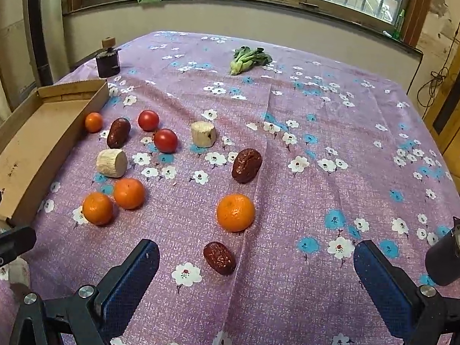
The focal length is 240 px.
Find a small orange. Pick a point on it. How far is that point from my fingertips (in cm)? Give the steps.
Where the fingertips would meet: pixel (257, 238), depth ≈ 12.9 cm
Small orange: pixel (235, 213), depth ≈ 20.9 cm
Forward = object depth − fingertip depth = 20.9 − 12.9 = 8.0 cm
Right of the fingertips ≈ -1.9 cm
Down from the fingertips ≈ -0.1 cm
Distance = √(forward² + right² + down²) = √(8.0² + (-1.9)² + (-0.1)²) = 8.2 cm
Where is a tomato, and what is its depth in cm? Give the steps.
Location: (165, 140)
Edges: (165, 128), (165, 153)
Size in pixels = 153 − 128 = 25 px
Physical size ≈ 3.1 cm
Depth = focal length × physical size / size in pixels = 240 × 3.1 / 25 = 29.8 cm
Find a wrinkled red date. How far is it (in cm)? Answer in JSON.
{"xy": [216, 254], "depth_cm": 18.9}
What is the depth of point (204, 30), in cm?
125.9
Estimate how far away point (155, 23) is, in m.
1.25
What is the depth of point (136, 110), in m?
0.34
